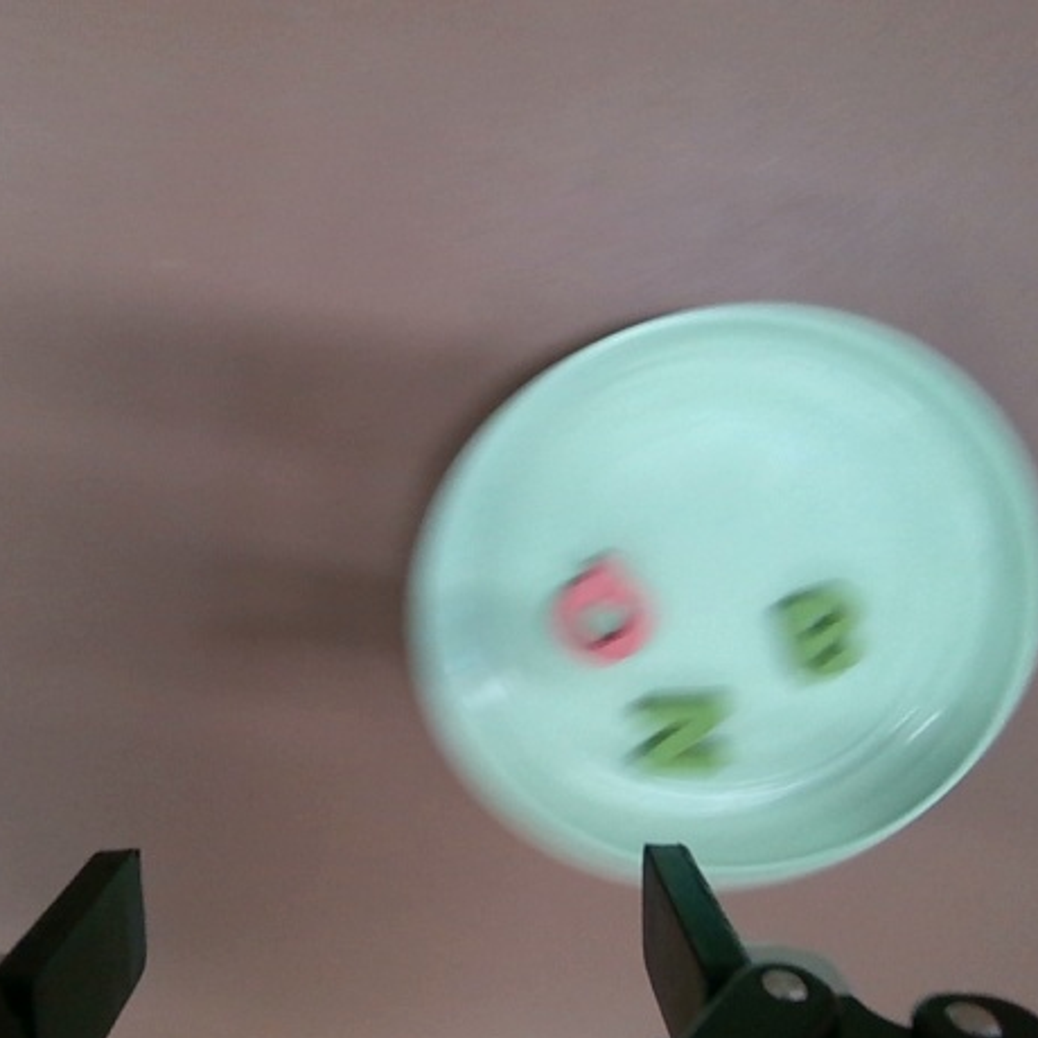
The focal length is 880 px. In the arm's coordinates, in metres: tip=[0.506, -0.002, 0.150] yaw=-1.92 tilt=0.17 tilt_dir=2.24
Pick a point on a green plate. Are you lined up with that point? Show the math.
Green plate: at (955, 472)
Spot straight below the gripper: (449, 620)
Offset right in the image: about 0.162 m
Offset up in the image: about 0.048 m
Image right, in the arm's axes = (cos(yaw), sin(yaw)) = (cos(-1.92), sin(-1.92)) = (-0.342, -0.940)
Image up, in the arm's axes = (-sin(yaw), cos(yaw)) = (0.940, -0.342)
Move = offset right * image right + offset up * image up = 0.162 * (-0.342, -0.940) + 0.048 * (0.940, -0.342) = (-0.010, -0.169) m
New position = tip + move = (0.506, -0.002) + (-0.010, -0.169) = (0.496, -0.171) m
Length of the move = sqrt((-0.010)^2 + (-0.169)^2) = 0.169 m
Lined up (within 0.02 m)? 0.169 >= 0.02, so no
